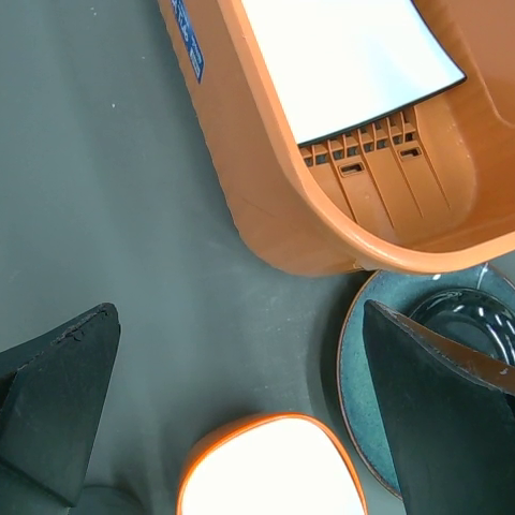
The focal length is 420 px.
For the blue-grey plate @ column 400, row 292 to reach the bin @ column 458, row 179, which vertical direction in the image does it need to move? Answer: up
Horizontally in the image, which side of the bin @ column 458, row 179 is the gripper on? Answer: left
Name the horizontal side of the blue-grey plate @ column 400, row 292, as seen in the picture, where the gripper is. Answer: left
